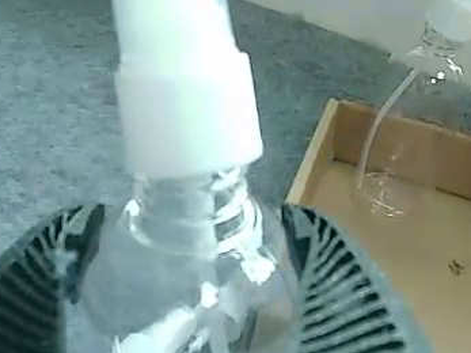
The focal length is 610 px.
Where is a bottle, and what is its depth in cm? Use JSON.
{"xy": [401, 158], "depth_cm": 33.6}
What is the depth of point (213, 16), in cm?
9.4
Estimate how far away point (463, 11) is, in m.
0.263
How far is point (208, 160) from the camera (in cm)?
9.4
